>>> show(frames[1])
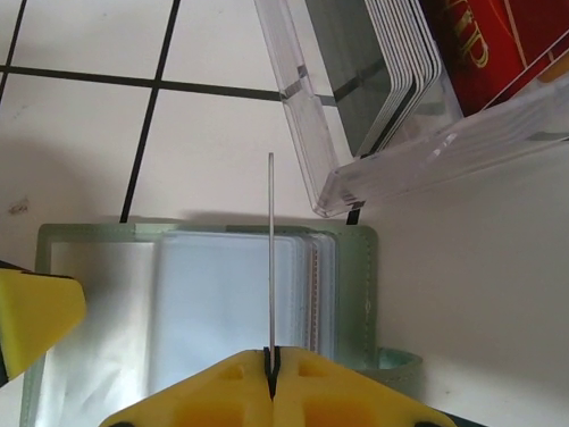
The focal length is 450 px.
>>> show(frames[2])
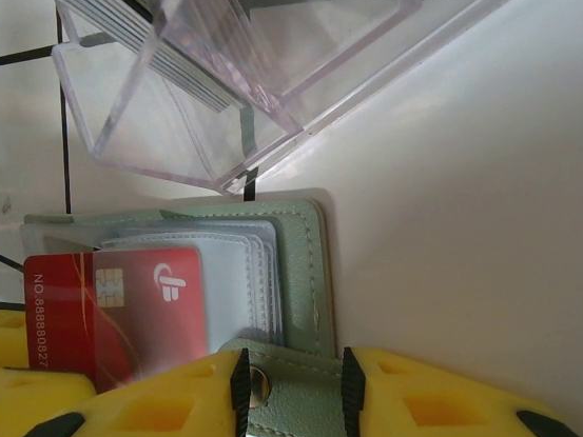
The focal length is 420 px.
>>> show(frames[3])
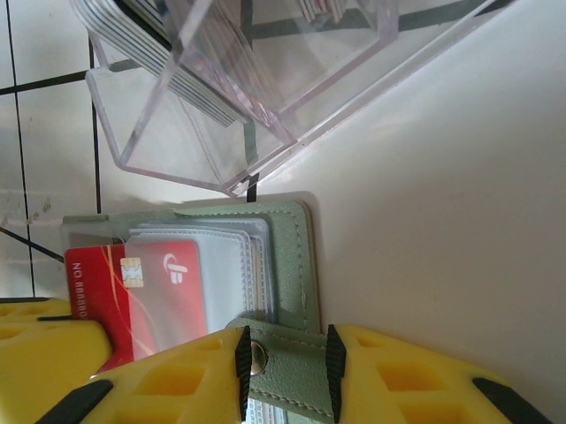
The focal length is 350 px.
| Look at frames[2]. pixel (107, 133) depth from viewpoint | 6.3 cm |
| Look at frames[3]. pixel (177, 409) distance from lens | 5.6 cm |
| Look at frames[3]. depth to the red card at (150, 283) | 12.5 cm |
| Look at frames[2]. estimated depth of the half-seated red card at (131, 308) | 12.1 cm |
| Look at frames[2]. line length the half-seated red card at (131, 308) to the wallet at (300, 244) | 5.7 cm |
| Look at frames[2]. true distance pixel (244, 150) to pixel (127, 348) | 6.9 cm |
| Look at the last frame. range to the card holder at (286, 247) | 10.0 cm |
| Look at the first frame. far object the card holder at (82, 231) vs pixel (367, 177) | The card holder at (82, 231) |
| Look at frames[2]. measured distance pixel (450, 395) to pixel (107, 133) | 6.9 cm |
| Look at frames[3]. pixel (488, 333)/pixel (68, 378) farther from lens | Pixel (68, 378) |
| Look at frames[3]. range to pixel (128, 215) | 14.6 cm |
